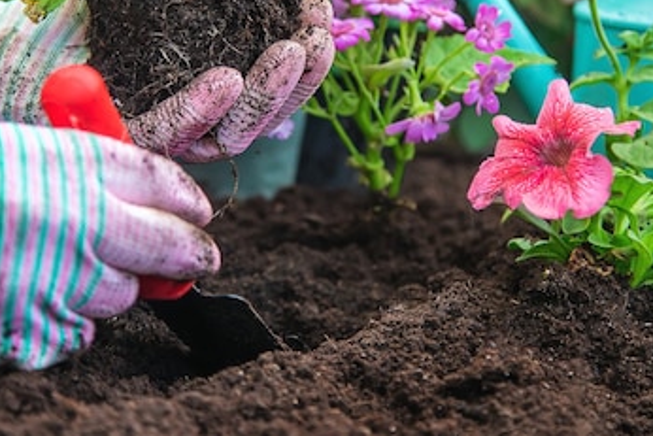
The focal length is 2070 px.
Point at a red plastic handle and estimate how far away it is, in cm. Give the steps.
Location: (100, 119)
Endpoints: (65, 67), (172, 299)
Size in the image = sqrt((172 - 65)^2 + (299 - 67)^2) = 255 px
Actual size ≈ 10.3 cm
Depth = focal length * actual size / size in the image = 2070 * 10.3 / 255 = 83.6 cm
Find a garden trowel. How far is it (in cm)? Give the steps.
Location: (167, 299)
Endpoints: (57, 72), (238, 363)
Size in the image = sqrt((238 - 57)^2 + (363 - 72)^2) = 343 px
Actual size ≈ 14.8 cm
Depth = focal length * actual size / size in the image = 2070 * 14.8 / 343 = 89.3 cm
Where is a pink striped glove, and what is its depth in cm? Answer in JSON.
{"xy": [21, 57], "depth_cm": 94.8}
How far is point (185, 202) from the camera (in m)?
0.830
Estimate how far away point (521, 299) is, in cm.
91.1
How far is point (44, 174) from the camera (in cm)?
80.7
